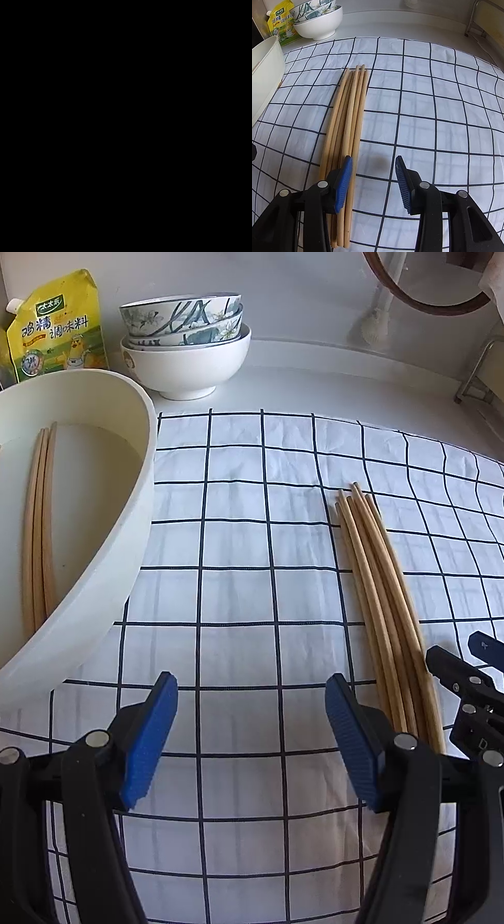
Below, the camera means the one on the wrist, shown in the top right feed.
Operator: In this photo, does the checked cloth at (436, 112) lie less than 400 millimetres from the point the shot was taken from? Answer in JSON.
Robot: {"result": true}
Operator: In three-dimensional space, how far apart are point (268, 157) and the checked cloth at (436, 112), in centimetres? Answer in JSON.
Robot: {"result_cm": 24.5}
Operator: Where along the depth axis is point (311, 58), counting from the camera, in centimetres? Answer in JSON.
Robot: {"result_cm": 22.0}
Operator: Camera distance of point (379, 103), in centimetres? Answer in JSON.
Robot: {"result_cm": 16.6}
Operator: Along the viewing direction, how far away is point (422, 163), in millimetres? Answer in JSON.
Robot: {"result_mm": 131}
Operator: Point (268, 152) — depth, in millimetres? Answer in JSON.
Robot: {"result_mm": 142}
